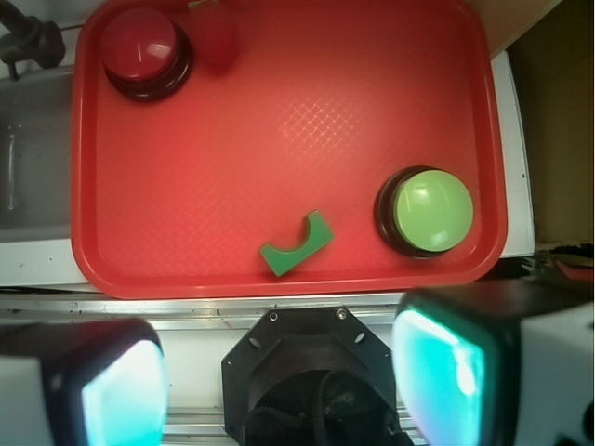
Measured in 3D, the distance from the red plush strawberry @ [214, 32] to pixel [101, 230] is two hundred ten millimetres.
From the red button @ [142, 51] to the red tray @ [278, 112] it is one hundred thirty-three millimetres.
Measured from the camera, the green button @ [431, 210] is two hundred sixty-two millimetres away.
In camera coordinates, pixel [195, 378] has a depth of two hundred seventy-seven millimetres.
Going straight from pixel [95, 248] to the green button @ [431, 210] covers three hundred eight millimetres.
